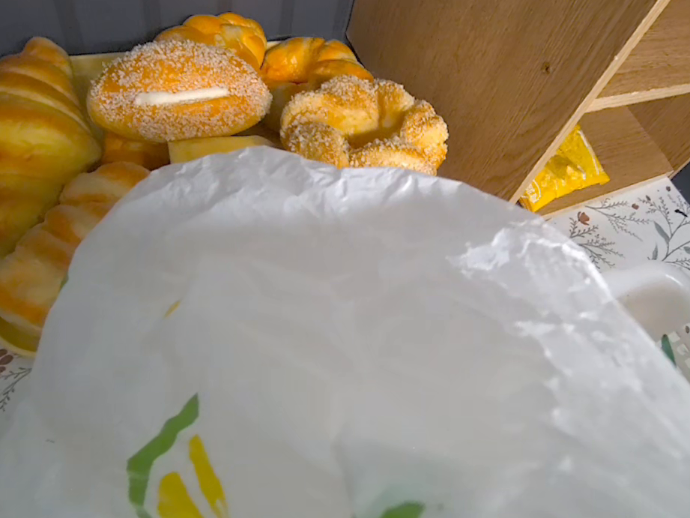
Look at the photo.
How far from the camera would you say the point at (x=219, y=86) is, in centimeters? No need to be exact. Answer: That's 37 cm.
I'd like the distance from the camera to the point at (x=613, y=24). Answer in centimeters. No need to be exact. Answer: 26 cm.
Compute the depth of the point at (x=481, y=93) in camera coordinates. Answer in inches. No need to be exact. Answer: The camera is 15 in from the point at (x=481, y=93).
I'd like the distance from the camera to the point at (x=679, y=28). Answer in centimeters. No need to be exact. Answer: The camera is 39 cm from the point at (x=679, y=28).
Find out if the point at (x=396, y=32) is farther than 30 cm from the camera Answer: yes
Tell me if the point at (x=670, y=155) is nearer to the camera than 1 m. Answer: yes
